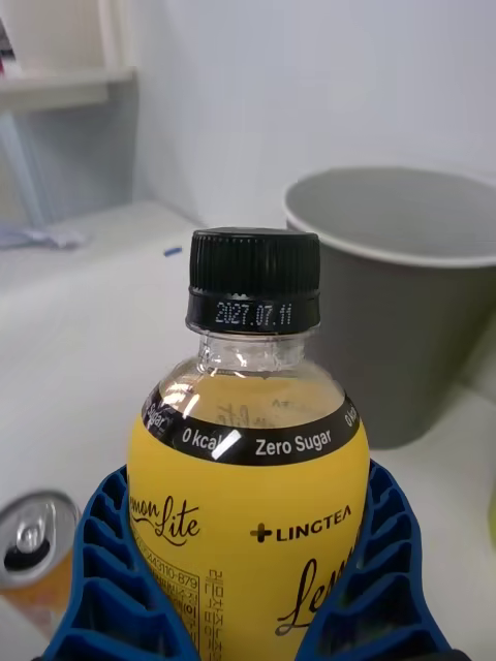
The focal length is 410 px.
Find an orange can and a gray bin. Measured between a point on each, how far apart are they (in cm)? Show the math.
Orange can: at (37, 559), depth ≈ 31.8 cm
Gray bin: at (412, 298), depth ≈ 28.3 cm
Difference across the image ≈ 34.8 cm
Depth difference = 31.8 − 28.3 = 3.5 cm
Distance = √(difference across the image² + depth difference²) = √(34.8² + 3.5²) = 35.0 cm
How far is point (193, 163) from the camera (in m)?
0.742
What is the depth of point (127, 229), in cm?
90.2
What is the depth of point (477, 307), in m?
0.292
